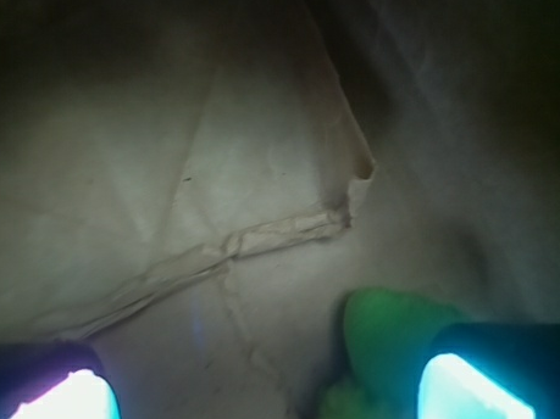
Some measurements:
Relative to the camera, point (187, 274) sits at a depth of 12.0cm.
As the crow flies, point (164, 361) to point (345, 196) is 7.5cm.
In this image, the depth of point (345, 196) is roughly 12.8cm.
The z-distance from the camera to point (280, 48) is 12.7cm.
The distance from the camera to point (244, 300) comes out to 12.2cm.
Point (187, 274) and point (244, 300) are 1.9cm apart.
The camera is separated from point (378, 144) by 13.0cm.
